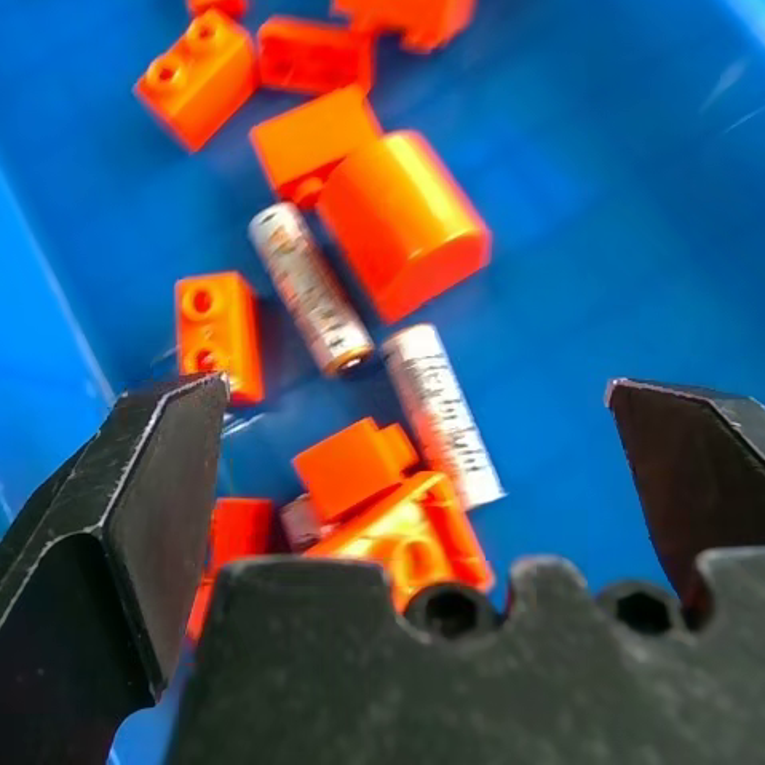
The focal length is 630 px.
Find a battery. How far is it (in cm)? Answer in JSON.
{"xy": [339, 342], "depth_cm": 15.8}
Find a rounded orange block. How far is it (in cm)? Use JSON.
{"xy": [412, 237], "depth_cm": 14.2}
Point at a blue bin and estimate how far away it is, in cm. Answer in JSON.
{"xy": [676, 162], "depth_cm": 16.9}
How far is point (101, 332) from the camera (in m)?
0.178
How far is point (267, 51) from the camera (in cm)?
17.5
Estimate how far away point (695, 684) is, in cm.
4.4
